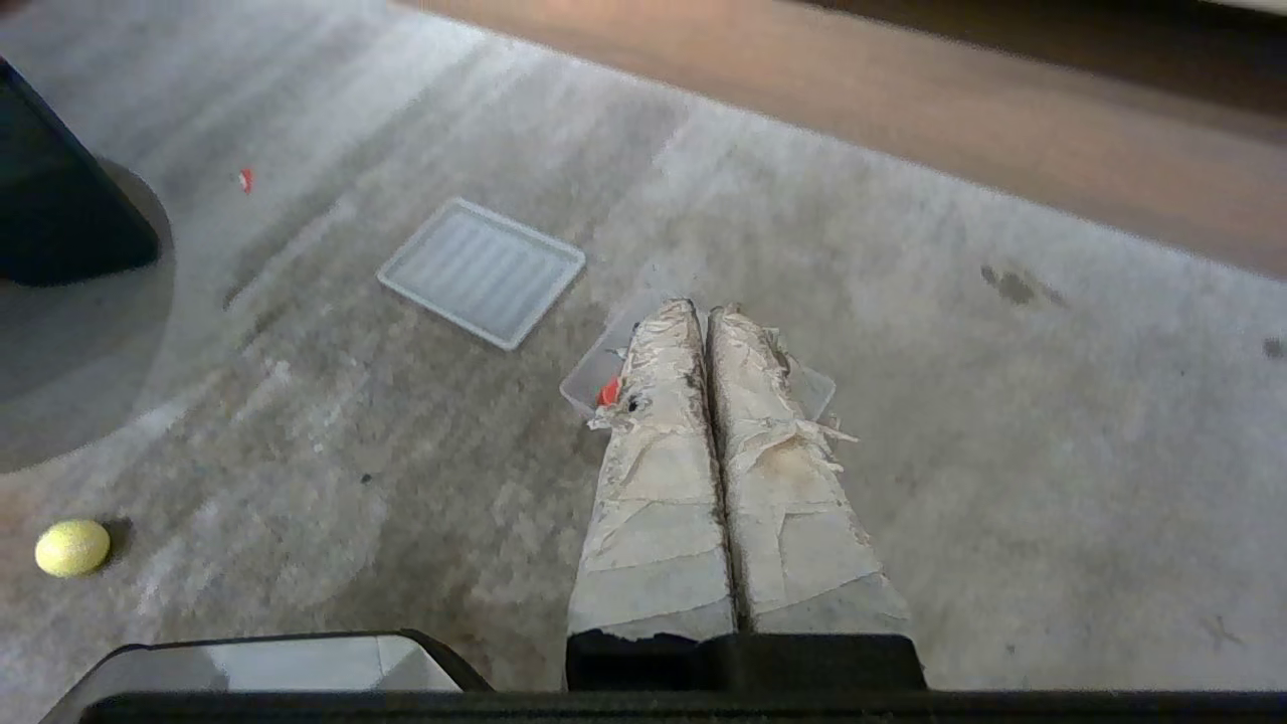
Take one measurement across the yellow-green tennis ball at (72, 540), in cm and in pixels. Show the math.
Real size ≈ 6.4 cm
Endpoints: (72, 520), (72, 575)
Size in the image = 575 - 520 = 55 px
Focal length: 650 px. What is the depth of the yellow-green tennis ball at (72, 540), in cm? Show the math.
Distance from the camera = focal length * real size / size in the image = 650 * 6.4 / 55 = 75.6 cm
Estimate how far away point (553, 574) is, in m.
0.722
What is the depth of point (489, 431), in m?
0.823
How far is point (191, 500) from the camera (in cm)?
82.5
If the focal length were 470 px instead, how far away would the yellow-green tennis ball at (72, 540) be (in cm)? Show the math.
Distance from the camera = focal length * real size / size in the image = 470 * 6.4 / 55 = 54.7 cm
